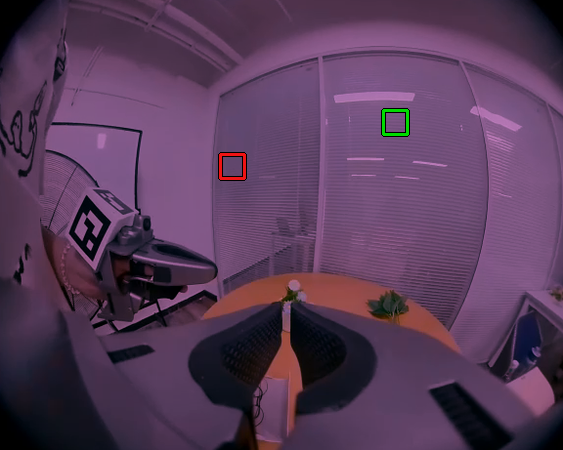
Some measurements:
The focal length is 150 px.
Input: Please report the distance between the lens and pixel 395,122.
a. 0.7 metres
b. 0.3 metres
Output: a. 0.7 metres
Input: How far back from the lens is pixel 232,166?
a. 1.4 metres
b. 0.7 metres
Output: a. 1.4 metres
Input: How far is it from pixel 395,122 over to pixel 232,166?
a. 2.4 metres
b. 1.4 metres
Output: b. 1.4 metres
